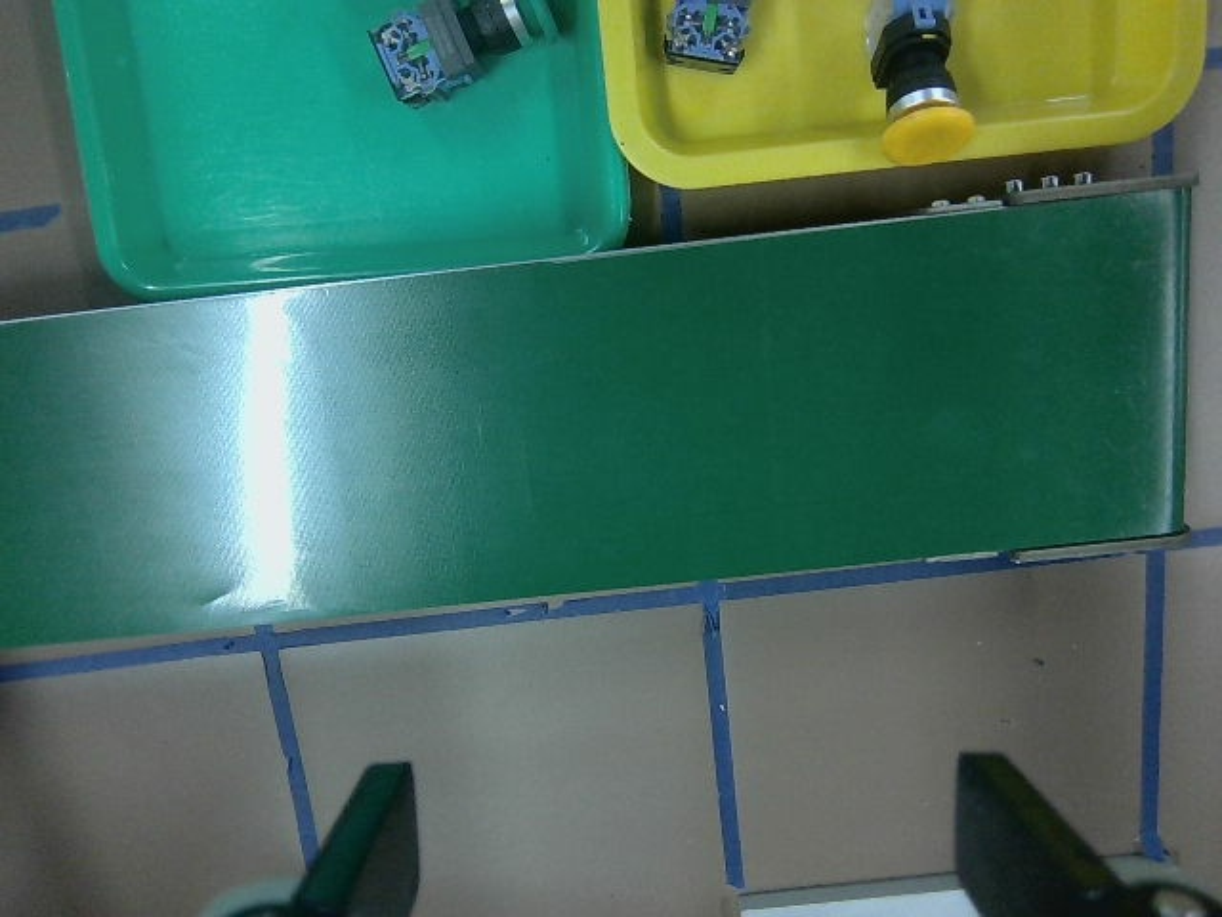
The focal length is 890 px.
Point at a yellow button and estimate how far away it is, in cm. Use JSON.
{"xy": [927, 134], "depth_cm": 37.3}
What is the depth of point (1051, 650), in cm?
48.2
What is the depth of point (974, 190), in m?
0.430
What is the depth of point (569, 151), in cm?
42.7
